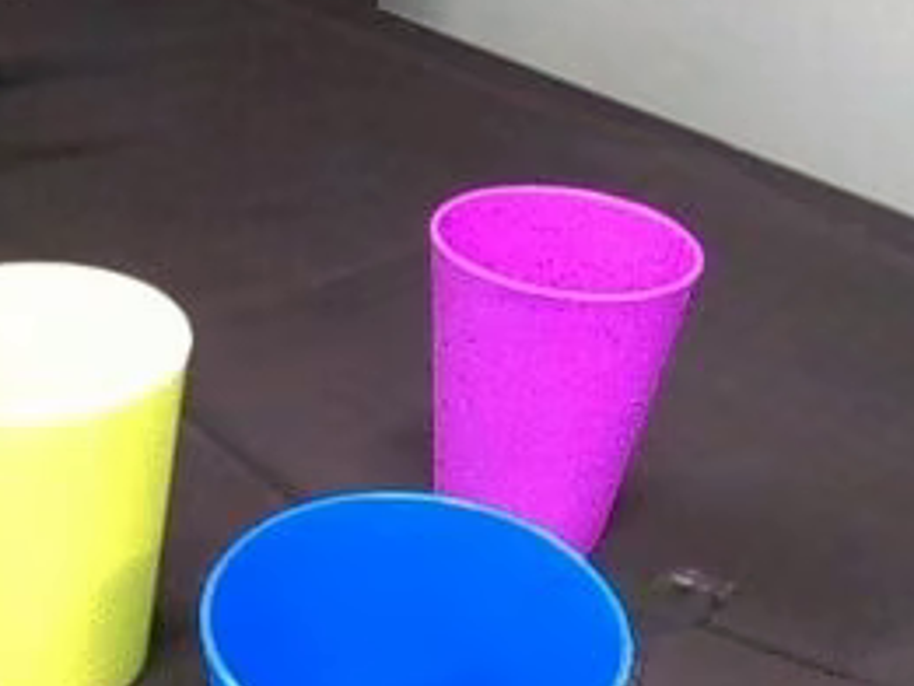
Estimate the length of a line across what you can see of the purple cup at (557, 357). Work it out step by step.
Real size ≈ 5.6 cm
Edges: (430, 310), (657, 395)
Size in pixels = √((657 - 430)² + (395 - 310)²) = 242 px
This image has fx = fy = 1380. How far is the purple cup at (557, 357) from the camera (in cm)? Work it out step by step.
Distance = focal length · real size / size in pixels = 1380 · 5.6 / 242 = 31.9 cm
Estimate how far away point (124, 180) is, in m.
0.543
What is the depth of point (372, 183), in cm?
55.8
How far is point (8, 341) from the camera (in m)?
0.293
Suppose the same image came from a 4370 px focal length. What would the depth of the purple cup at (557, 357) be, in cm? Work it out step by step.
Distance = focal length · real size / size in pixels = 4370 · 5.6 / 242 = 101.1 cm
